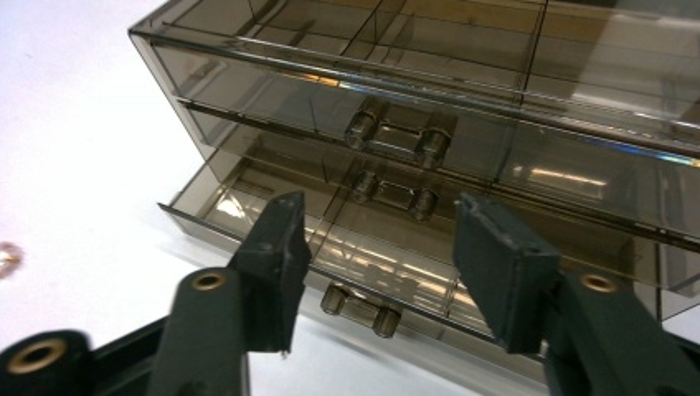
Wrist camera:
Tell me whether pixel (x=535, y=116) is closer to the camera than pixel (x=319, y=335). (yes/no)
yes

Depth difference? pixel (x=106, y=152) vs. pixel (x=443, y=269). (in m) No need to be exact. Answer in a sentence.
It's 0.07m deeper.

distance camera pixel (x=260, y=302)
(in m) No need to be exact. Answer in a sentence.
The camera is 0.07m from pixel (x=260, y=302).

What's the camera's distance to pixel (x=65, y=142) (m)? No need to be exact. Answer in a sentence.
Its depth is about 0.26m.

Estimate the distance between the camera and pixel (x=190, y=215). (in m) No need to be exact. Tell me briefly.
0.18m from the camera.

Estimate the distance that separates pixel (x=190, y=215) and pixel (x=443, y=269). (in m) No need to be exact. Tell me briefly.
About 0.13m apart.

